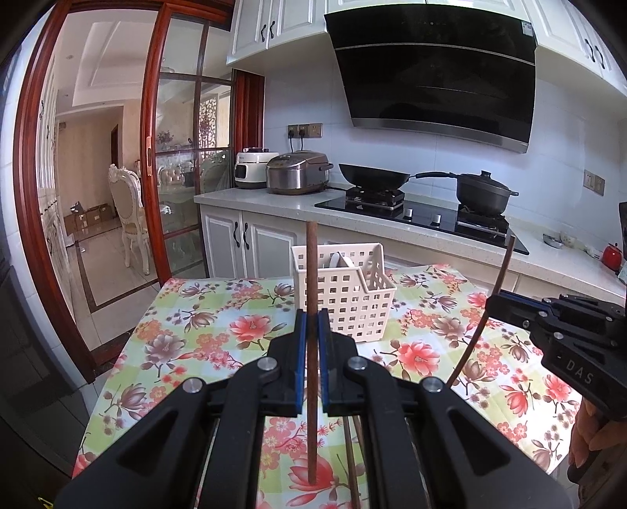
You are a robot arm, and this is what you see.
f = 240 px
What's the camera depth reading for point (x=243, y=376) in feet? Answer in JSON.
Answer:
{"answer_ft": 0.2}
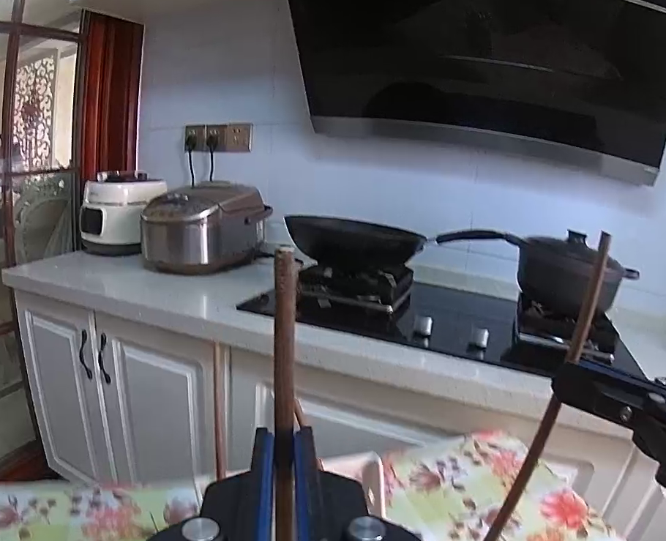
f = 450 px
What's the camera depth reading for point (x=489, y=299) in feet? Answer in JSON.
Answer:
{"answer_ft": 3.5}
